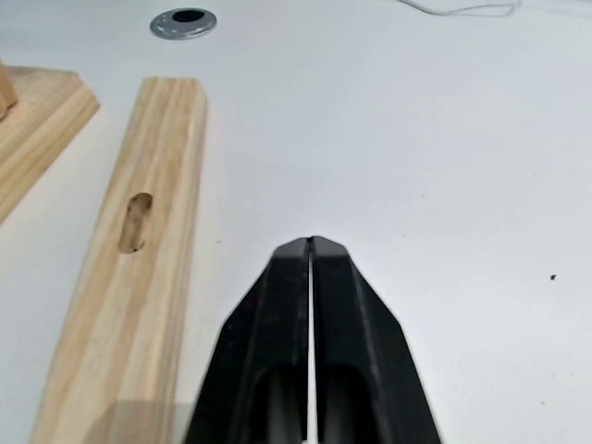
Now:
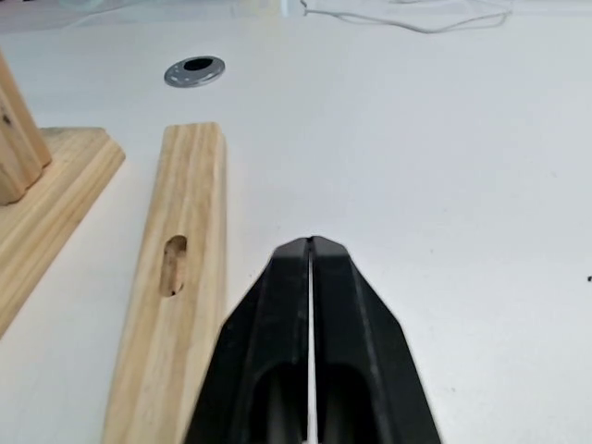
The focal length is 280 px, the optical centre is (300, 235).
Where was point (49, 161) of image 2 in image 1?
[15, 102]
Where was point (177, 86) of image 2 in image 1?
[162, 37]
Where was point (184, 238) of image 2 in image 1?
[150, 196]
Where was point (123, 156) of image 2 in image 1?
[97, 105]
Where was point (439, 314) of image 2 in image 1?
[397, 294]
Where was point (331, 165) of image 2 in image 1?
[314, 138]
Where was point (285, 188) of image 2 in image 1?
[263, 157]
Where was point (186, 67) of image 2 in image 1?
[175, 17]
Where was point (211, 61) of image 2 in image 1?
[202, 14]
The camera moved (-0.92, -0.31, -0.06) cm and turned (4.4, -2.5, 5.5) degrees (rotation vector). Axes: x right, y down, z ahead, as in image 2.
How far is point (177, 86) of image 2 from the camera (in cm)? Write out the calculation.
Match in image 1: (162, 37)
Lens distortion: small
Without the rotation = (162, 37) rotated by (-4.4, 2.5, -5.5) degrees = (167, 84)
Parallax in x = 167 − 177 = -10 px
Pixels from centre = 167 − 300 = -133 px
Depth = (focal length × move right − pixels from centre × move ahead) / parallax = (280 × (-0.92) − (-133) × (-0.06)) / (-10) = (-257.6 − 7.98) / (-10) = -265.58 / (-10) = 26.6 cm
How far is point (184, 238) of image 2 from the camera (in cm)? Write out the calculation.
Match in image 1: (150, 196)
Lens distortion: small
Without the rotation = (150, 196) rotated by (-4.4, 2.5, -5.5) degrees = (164, 232)
Parallax in x = 164 − 184 = -20 px
Pixels from centre = 164 − 300 = -136 px
Depth = (focal length × move right − pixels from centre × move ahead) / parallax = (280 × (-0.92) − (-136) × (-0.06)) / (-20) = (-257.6 − 8.16) / (-20) = -265.76 / (-20) = 13.3 cm
